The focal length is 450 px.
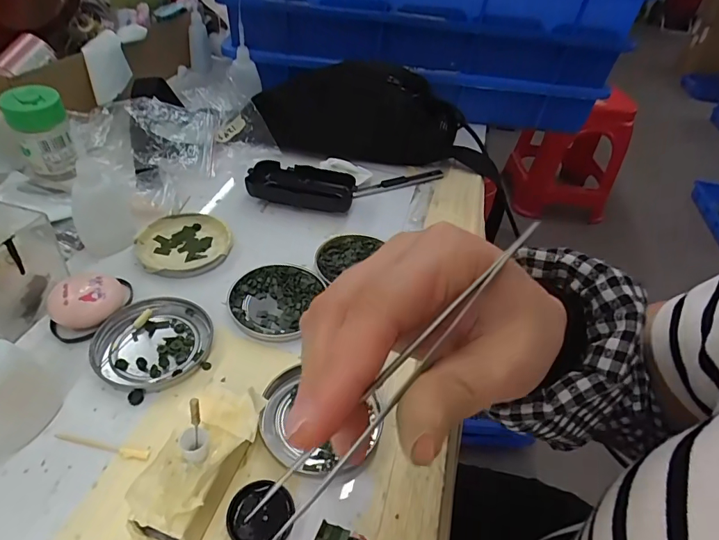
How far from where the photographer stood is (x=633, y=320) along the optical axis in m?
0.203

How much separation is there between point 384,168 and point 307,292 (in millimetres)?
241

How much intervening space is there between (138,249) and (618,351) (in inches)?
14.63

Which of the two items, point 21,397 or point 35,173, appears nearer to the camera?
point 21,397

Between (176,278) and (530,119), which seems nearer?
(176,278)

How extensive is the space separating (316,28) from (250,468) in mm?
548

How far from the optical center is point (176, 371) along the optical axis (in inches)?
12.17

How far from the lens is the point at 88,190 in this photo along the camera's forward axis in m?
0.360

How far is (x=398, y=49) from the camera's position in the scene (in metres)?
0.601

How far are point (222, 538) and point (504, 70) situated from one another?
640mm

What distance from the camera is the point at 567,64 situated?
2.053 ft

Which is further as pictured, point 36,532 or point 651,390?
point 651,390

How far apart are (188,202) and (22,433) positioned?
267 mm

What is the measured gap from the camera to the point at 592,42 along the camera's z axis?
0.601 metres

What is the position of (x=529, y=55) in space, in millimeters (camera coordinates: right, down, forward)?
(231, -292, 610)

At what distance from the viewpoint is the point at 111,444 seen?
272 millimetres

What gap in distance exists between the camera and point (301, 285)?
0.377 metres

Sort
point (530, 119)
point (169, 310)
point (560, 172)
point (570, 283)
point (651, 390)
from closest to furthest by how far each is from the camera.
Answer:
point (570, 283) < point (651, 390) < point (169, 310) < point (530, 119) < point (560, 172)

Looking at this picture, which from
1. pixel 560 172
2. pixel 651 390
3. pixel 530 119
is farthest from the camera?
pixel 560 172

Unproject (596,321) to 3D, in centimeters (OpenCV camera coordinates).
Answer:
(11.5, 2.5, 21.8)

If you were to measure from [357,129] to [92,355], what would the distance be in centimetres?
41.5

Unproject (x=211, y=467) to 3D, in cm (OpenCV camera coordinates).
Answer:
(-7.8, 10.4, 23.6)

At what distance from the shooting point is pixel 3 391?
9.52 inches
